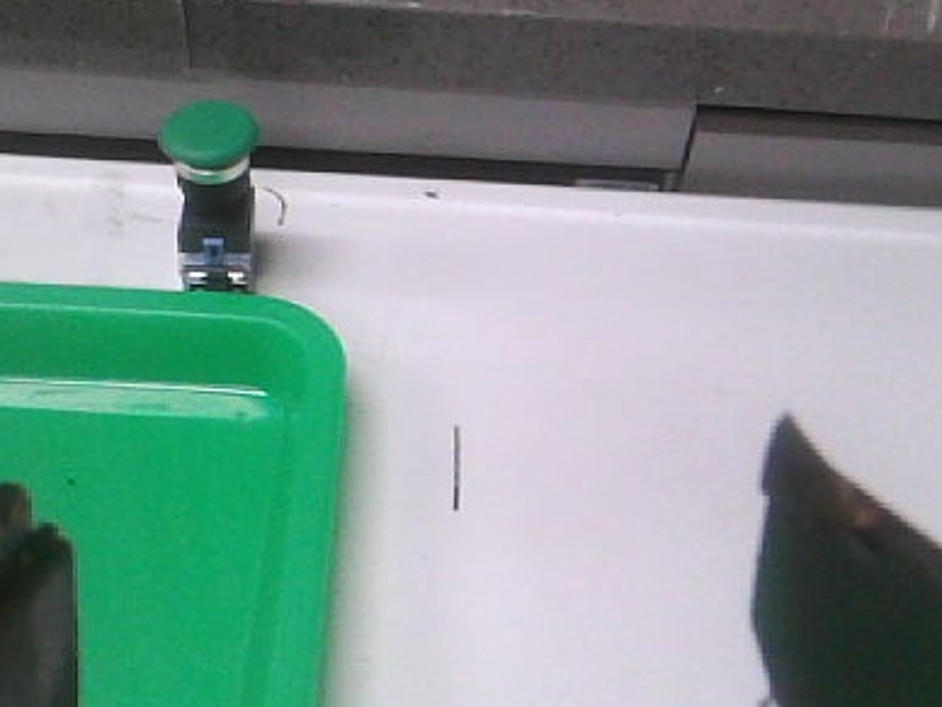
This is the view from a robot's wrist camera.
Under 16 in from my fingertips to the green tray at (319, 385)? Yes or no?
yes

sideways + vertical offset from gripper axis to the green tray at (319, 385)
left by 2.7 cm, down by 13.0 cm

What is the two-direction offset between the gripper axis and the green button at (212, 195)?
left by 7.1 cm, down by 7.7 cm

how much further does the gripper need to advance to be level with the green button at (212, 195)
around 34.1 cm

